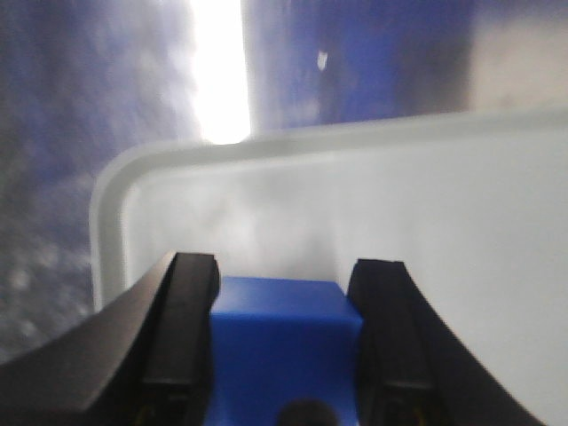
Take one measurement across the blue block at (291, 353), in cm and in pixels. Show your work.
Actual size ≈ 3.0 cm
Endpoints: (212, 351), (355, 356)
Size in the image = √((355 − 212)² + (356 − 351)²) = 143 px
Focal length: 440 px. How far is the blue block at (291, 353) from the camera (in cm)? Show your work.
Distance from the camera = focal length × actual size / size in the image = 440 × 3.0 / 143 = 9.2 cm
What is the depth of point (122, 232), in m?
0.219
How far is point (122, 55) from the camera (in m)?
0.236
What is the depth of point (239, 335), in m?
0.092
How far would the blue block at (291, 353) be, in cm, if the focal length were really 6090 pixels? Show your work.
Distance from the camera = focal length × actual size / size in the image = 6090 × 3.0 / 143 = 127.8 cm
